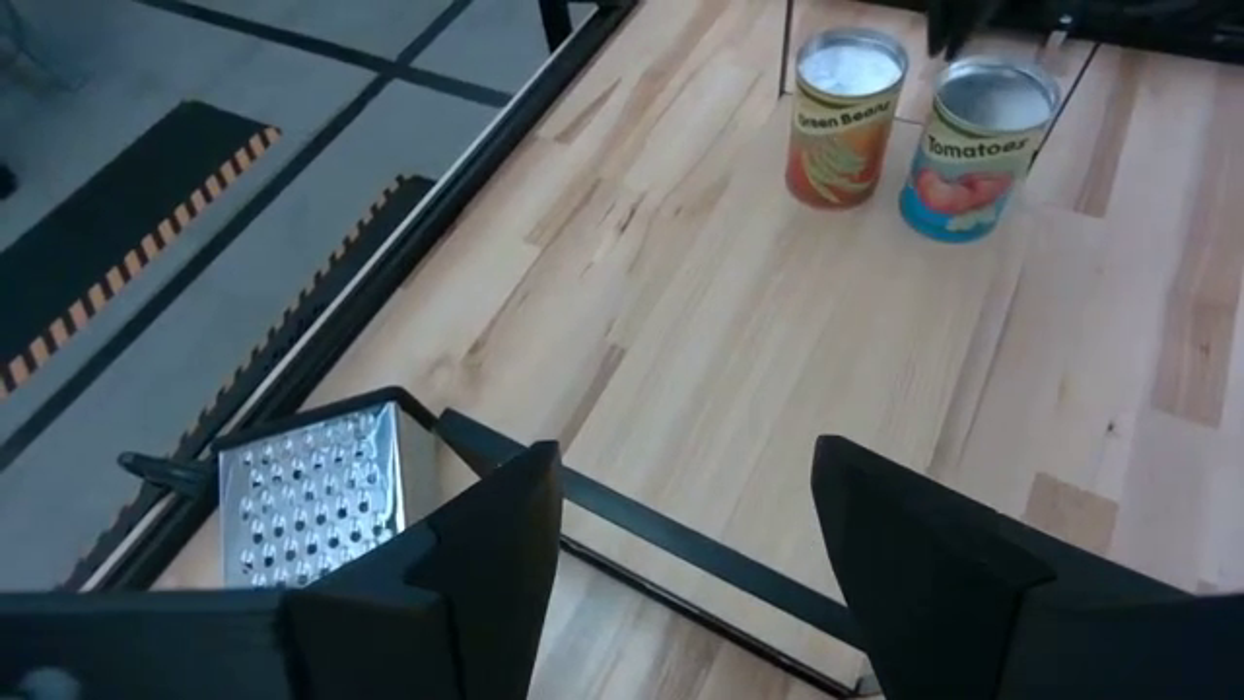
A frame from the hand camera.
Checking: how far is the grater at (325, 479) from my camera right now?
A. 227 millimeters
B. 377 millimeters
B. 377 millimeters
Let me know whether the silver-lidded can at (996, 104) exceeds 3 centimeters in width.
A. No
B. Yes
B. Yes
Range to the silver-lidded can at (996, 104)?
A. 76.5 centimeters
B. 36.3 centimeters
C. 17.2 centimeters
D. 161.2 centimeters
B. 36.3 centimeters
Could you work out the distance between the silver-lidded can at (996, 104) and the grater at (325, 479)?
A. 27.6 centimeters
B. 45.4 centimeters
B. 45.4 centimeters
